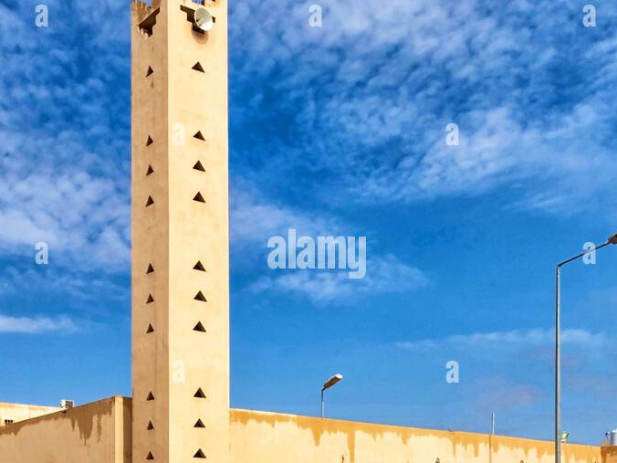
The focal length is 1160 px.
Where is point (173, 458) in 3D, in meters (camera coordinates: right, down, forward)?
(-3.43, 5.79, 29.42)

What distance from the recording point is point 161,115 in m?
31.7

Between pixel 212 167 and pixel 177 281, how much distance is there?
3519 mm

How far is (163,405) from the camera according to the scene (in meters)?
29.9

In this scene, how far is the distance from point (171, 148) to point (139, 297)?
4.13m

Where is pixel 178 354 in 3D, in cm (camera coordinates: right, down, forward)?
(-337, 319, 3008)

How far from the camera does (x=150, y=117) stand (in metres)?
32.3

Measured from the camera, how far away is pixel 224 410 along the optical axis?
31000mm

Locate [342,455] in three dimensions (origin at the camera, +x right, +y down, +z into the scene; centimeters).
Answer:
(109, 710, 3665)

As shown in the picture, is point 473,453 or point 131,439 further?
point 473,453

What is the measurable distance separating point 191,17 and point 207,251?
6507 millimetres

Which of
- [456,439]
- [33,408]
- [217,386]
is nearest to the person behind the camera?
[217,386]

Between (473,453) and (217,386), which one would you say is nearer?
(217,386)

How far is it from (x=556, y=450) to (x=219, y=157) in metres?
13.2

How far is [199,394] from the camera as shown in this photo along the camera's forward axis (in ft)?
99.7

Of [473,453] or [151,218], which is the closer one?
[151,218]

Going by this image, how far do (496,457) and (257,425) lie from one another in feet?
35.0

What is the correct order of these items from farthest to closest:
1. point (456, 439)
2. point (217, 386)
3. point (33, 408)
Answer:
point (33, 408) > point (456, 439) > point (217, 386)

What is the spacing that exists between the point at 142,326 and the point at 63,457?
534 cm

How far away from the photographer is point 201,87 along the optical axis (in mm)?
32231

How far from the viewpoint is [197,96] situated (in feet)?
105

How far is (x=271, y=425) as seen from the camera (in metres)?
35.2

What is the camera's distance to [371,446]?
123 feet
